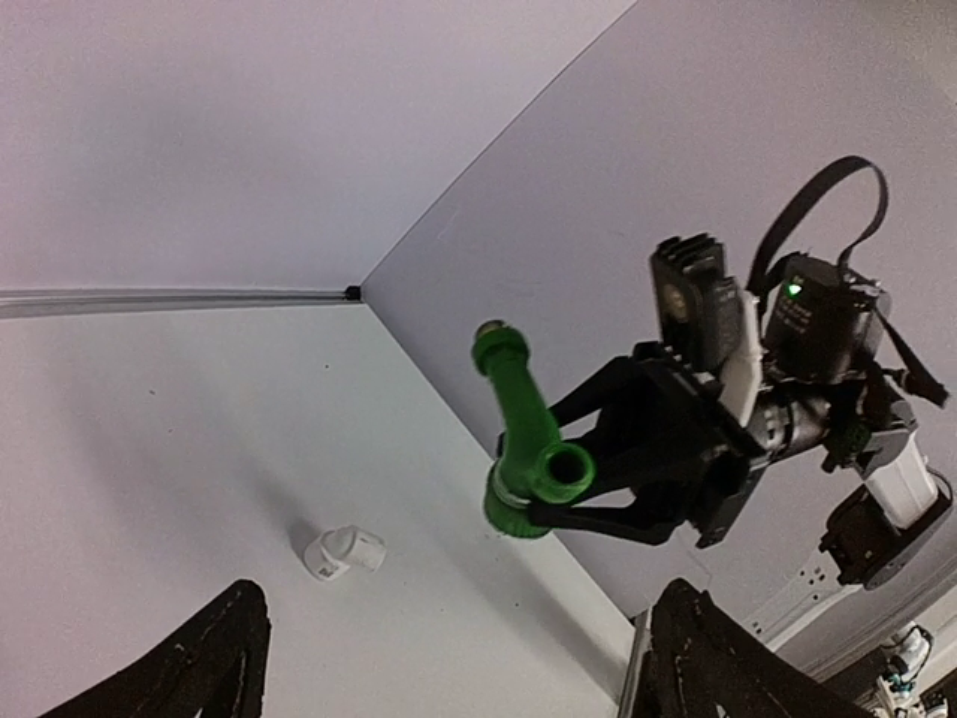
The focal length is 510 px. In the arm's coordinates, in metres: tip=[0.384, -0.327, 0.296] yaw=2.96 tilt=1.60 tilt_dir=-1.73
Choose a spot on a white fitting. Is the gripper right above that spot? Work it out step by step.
White fitting: at (347, 546)
Where the gripper would land: below the picture
Error right in the picture ≈ 0.071 m
Error up in the picture ≈ 0.228 m
Picture right, in the arm's axes = (cos(yaw), sin(yaw)) = (cos(2.96), sin(2.96)) = (-0.984, 0.181)
Picture up, in the arm's axes = (-sin(yaw), cos(yaw)) = (-0.181, -0.984)
Move = error right * picture right + error up * picture up = 0.071 * (-0.984, 0.181) + 0.228 * (-0.181, -0.984) = (-0.111, -0.212) m
Target = tip + move = (0.384, -0.327) + (-0.111, -0.212) = (0.273, -0.539) m
Distance to move = sqrt((-0.111)^2 + (-0.212)^2) = 0.239 m
Lined up (within 0.02 m)? 0.239 >= 0.02, so no
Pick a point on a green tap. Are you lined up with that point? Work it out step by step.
Green tap: at (540, 467)
Where the gripper would land: below the picture
Error right in the picture ≈ 0.041 m
Error up in the picture ≈ 0.090 m
Picture right, in the arm's axes = (cos(yaw), sin(yaw)) = (cos(2.96), sin(2.96)) = (-0.984, 0.181)
Picture up, in the arm's axes = (-sin(yaw), cos(yaw)) = (-0.181, -0.984)
Move = error right * picture right + error up * picture up = 0.041 * (-0.984, 0.181) + 0.090 * (-0.181, -0.984) = (-0.057, -0.081) m
Target = tip + move = (0.384, -0.327) + (-0.057, -0.081) = (0.327, -0.408) m
Distance to move = sqrt((-0.057)^2 + (-0.081)^2) = 0.099 m
Lined up (within 0.02 m)? 0.099 >= 0.02, so no
